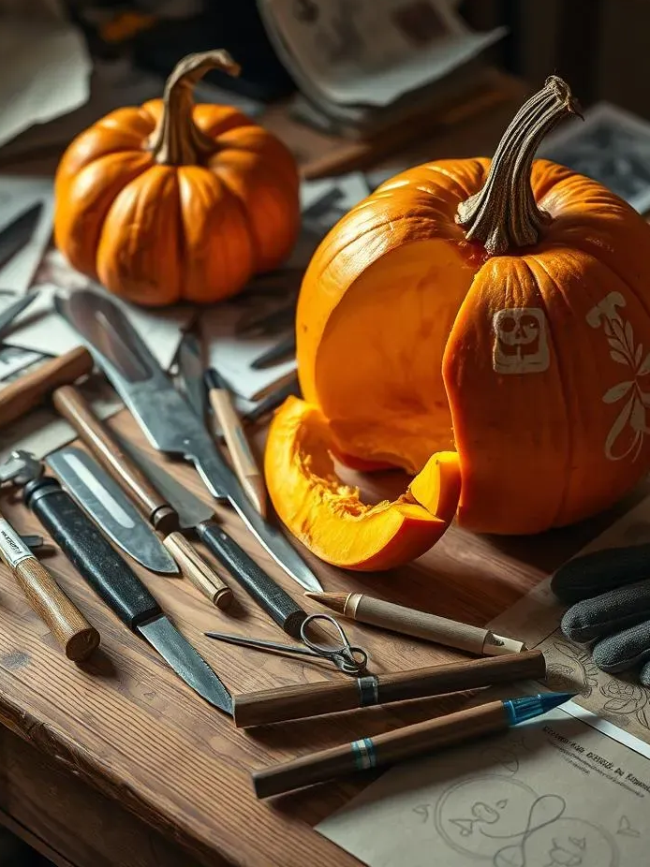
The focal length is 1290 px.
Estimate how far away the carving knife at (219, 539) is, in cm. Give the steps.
Edges: (115, 435), (301, 626)
True size across the view ≈ 21.1 cm
Size in the image = √((301 − 115)² + (626 − 435)²) = 267 px
Depth = focal length × true size ÷ size in the image = 1290 × 21.1 ÷ 267 = 101.9 cm
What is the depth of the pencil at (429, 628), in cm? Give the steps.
Edges: (306, 592), (521, 653)
True size across the view ≈ 16.3 cm
Size in the image = √((521 − 306)² + (653 − 592)²) = 223 px
Depth = focal length × true size ÷ size in the image = 1290 × 16.3 ÷ 223 = 94.3 cm
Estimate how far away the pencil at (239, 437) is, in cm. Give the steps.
Edges: (209, 369), (266, 518)
True size across the view ≈ 13.7 cm
Size in the image = √((266 − 209)² + (518 − 369)²) = 160 px
Depth = focal length × true size ÷ size in the image = 1290 × 13.7 ÷ 160 = 110.5 cm
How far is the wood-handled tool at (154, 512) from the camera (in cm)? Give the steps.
Edges: (60, 387), (230, 608)
True size across the view ≈ 22.8 cm
Size in the image = √((230 − 60)² + (608 − 387)²) = 279 px
Depth = focal length × true size ÷ size in the image = 1290 × 22.8 ÷ 279 = 105.4 cm
